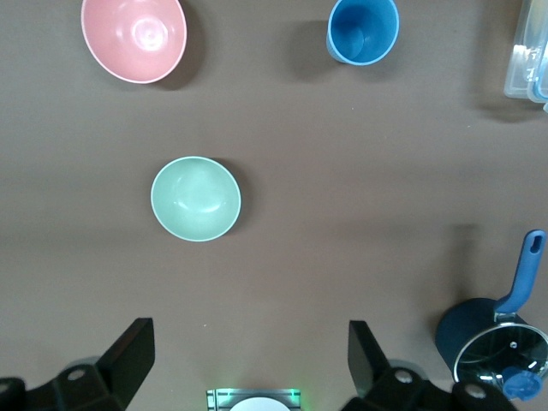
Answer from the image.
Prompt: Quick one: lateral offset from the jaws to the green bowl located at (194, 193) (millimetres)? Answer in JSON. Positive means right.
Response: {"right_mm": -122}

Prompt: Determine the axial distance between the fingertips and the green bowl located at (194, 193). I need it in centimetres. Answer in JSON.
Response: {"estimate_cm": 40}

